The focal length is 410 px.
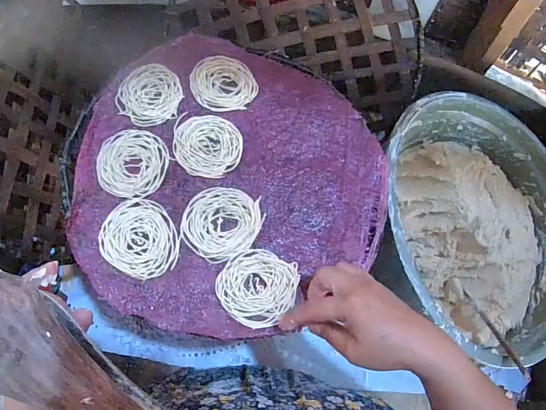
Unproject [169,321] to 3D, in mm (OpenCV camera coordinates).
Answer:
(-97, 110, 368)

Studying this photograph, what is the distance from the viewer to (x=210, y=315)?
1.244 feet

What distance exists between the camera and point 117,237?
15.27 inches

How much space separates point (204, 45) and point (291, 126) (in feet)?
0.51

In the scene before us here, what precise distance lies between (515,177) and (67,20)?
0.81m

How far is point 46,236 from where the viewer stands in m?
0.44

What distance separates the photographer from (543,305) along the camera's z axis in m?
0.58

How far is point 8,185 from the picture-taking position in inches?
15.54

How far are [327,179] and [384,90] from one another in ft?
0.89

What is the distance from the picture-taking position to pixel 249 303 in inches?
15.15

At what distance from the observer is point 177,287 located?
383 millimetres

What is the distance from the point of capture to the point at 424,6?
586 mm

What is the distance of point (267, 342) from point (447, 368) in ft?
1.06

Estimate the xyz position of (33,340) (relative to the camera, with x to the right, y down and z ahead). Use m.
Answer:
(-0.125, 0.071, 0.181)

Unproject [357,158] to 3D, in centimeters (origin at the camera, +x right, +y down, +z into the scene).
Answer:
(9.8, -5.4, 46.6)

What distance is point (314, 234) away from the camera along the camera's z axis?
1.400 feet
